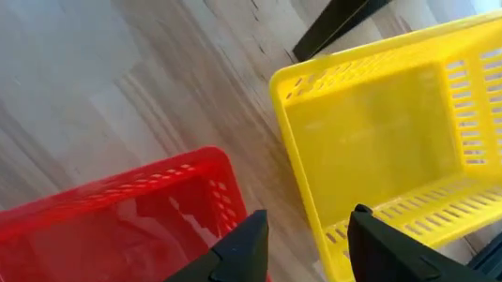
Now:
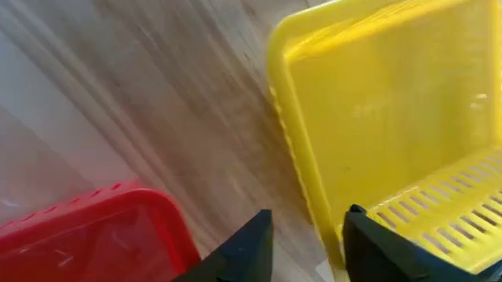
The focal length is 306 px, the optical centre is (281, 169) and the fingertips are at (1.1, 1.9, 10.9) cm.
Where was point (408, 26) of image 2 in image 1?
[375, 83]
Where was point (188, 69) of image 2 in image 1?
[220, 111]
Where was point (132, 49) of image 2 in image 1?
[187, 99]
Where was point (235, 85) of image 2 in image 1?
[251, 121]
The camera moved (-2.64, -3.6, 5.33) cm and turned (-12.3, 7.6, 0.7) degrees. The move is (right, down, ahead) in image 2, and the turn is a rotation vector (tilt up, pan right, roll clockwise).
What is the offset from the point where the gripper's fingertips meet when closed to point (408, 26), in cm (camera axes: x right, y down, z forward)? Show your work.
Same point in image 1: (375, 83)
Lens distortion: small
Corrected for the turn = (375, 83) rotated by (12.3, -7.6, -0.7) degrees = (337, 10)
Disparity in x = 337 - 408 = -71 px
Pixels from centre = 337 - 281 = 56 px
Depth = (focal length * move right - pixels from centre * move ahead) / disparity = (306 * (-2.64) - 56 * 5.33) / (-71) = (-807.84 - 298.48) / (-71) = -1106.32 / (-71) = 15.6 cm
Right of the camera = (x - centre x) * depth / focal length = (408 - 281) * 15.6 / 306 = 6.5 cm
Down from the camera = (y - centre y) * depth / focal length = (26 - 169) * 15.6 / 306 = -7.3 cm
Offset = (right, down, depth) - fingertips = (6.5, -7.3, 15.6) - (1.1, 1.9, 10.9) = (5.4, -9.2, 4.7) cm
Would closing now pinch that exact spot? no
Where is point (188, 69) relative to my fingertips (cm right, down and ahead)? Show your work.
Same point in image 1: (220, 111)
Lens distortion: small
Corrected for the turn = (220, 111) rotated by (12.3, -7.6, -0.7) degrees = (169, 36)
Disparity in y = 36 - 69 = -33 px
Pixels from centre = 36 - 169 = -133 px
Depth = (focal length * move down - pixels from centre * move ahead) / disparity = (306 * (-3.6) - (-133) * 5.33) / (-33) = (-1101.6 - (-708.89)) / (-33) = -392.71 / (-33) = 11.9 cm
Right of the camera = (x - centre x) * depth / focal length = (188 - 281) * 11.9 / 306 = -3.6 cm
Down from the camera = (y - centre y) * depth / focal length = (69 - 169) * 11.9 / 306 = -3.9 cm
Offset = (right, down, depth) - fingertips = (-3.6, -3.9, 11.9) - (1.1, 1.9, 10.9) = (-4.7, -5.8, 1.0) cm
Would closing now pinch that exact spot? no
